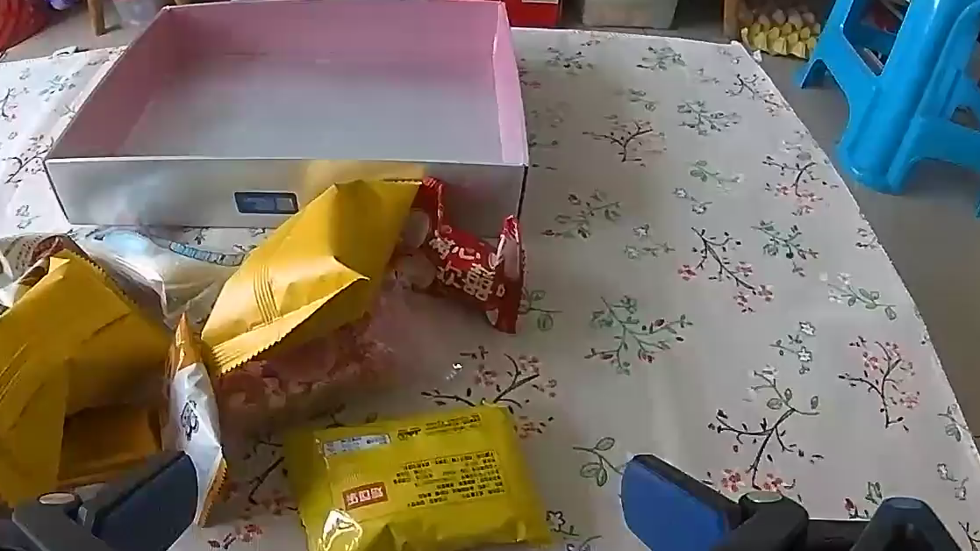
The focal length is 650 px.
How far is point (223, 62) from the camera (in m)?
0.444
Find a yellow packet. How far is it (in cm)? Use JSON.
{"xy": [392, 492], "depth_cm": 21.3}
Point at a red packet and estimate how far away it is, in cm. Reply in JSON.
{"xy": [450, 262], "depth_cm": 27.9}
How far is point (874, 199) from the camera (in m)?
0.871
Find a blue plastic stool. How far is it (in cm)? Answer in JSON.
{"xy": [904, 103], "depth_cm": 77.0}
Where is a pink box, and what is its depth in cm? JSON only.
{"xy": [231, 111], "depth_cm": 40.6}
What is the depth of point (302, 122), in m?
0.396
